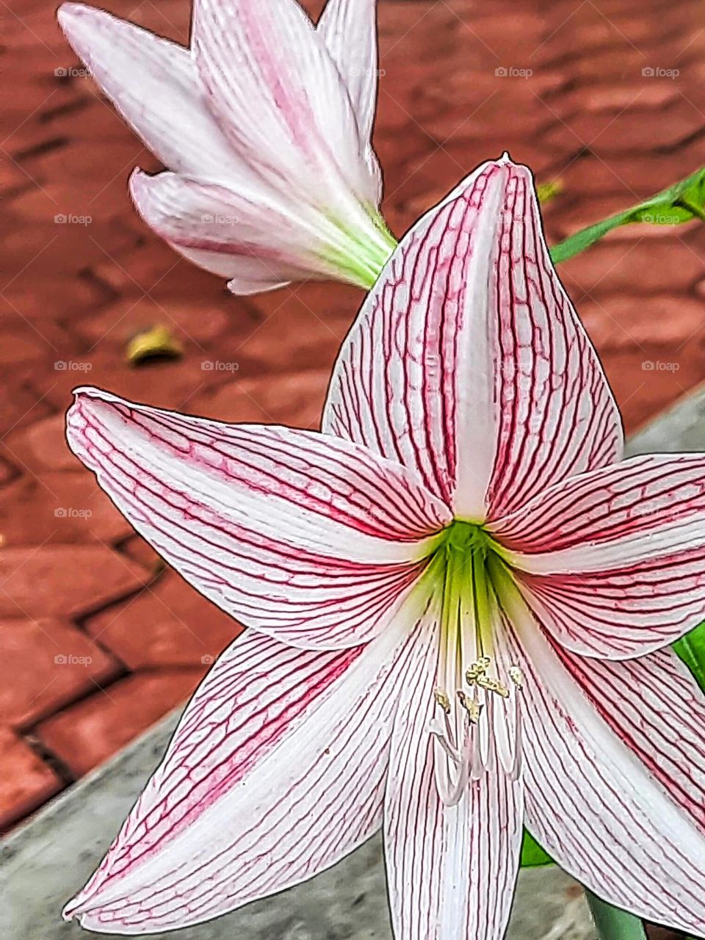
1. Calculate the distance from the spot at pixel (178, 781) to the pink striped petal located at (265, 515).
5.8 cm
2. What depth would a depth sensor at the camera report for the pink striped petal located at (265, 515)?
39.0 cm
3. Depth of the spot at pixel (287, 647) from the viewer?
40.6 cm
4. Checking: how far is the spot at pixel (287, 647) from the spot at pixel (543, 637)?
5.5 cm
